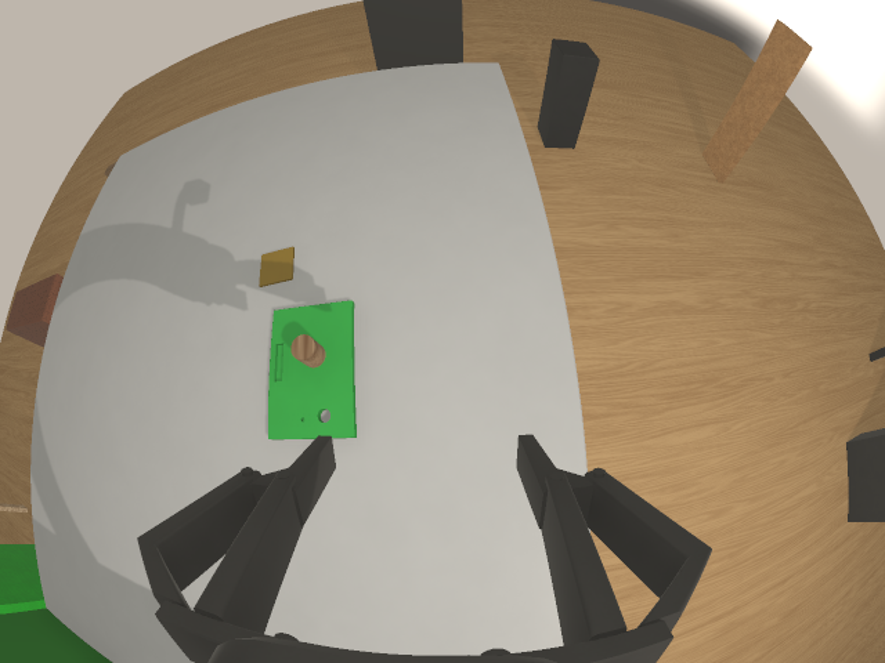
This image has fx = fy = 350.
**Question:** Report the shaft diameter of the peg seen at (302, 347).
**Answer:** 0.026 metres

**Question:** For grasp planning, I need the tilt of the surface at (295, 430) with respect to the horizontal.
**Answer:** 0°

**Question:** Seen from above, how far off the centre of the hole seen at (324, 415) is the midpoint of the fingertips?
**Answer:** 0.123 metres

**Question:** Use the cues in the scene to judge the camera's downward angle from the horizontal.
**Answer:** 70°

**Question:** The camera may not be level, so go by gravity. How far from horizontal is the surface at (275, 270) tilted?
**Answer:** 0°

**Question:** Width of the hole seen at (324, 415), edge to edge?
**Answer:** 0.014 metres

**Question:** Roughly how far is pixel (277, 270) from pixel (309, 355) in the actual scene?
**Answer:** 0.145 metres

